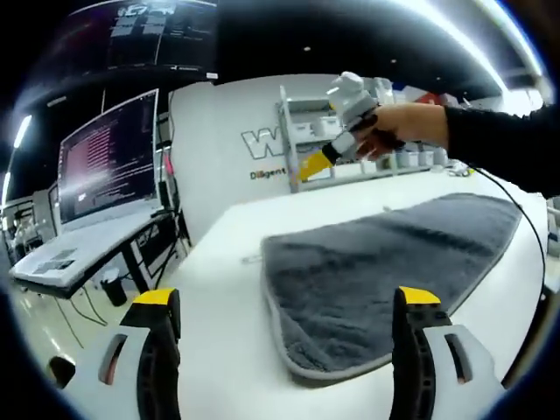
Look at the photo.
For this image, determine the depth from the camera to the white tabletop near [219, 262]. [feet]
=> approximately 1.1 ft
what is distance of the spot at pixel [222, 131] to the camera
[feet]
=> approximately 8.3 ft
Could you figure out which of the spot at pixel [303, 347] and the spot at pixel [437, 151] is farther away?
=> the spot at pixel [437, 151]
